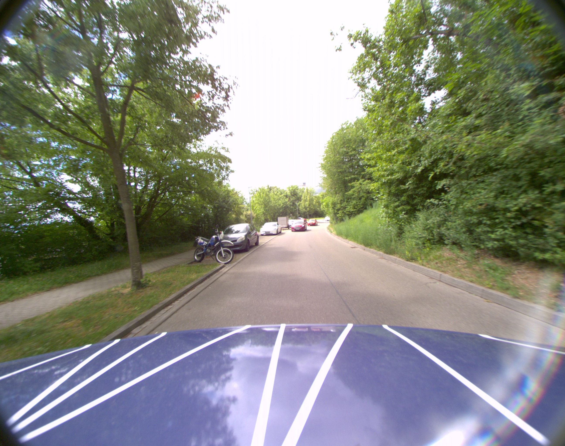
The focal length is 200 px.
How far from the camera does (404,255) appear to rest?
6384 mm

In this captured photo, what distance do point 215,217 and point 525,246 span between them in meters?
18.1

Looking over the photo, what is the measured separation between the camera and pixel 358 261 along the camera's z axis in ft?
26.0

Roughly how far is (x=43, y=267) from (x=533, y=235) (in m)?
15.4

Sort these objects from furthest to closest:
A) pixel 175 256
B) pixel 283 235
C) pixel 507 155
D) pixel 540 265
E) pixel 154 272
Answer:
pixel 283 235 > pixel 175 256 > pixel 154 272 > pixel 507 155 > pixel 540 265

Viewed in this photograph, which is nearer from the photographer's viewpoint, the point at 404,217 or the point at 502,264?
the point at 502,264

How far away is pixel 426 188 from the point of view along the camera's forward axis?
652 centimetres

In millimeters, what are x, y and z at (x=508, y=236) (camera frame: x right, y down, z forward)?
(4218, 208, 3723)

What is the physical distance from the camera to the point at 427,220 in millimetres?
6412

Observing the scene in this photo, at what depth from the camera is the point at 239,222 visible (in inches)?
908

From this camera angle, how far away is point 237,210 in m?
23.4

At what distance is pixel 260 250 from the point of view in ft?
37.6

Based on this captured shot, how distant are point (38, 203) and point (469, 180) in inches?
525

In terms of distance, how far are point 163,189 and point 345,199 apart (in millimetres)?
20562

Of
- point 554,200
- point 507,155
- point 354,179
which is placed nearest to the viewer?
point 554,200

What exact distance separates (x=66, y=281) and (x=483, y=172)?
1132cm

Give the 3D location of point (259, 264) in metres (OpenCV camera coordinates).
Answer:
(-0.95, 1.57, 7.89)

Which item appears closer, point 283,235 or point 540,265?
point 540,265

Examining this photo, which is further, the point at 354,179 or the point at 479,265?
the point at 354,179

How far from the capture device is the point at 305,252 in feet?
35.3

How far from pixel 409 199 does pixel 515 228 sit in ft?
13.1

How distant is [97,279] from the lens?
640 cm

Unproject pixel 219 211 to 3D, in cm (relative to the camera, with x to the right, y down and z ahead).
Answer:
(-544, -116, 1686)
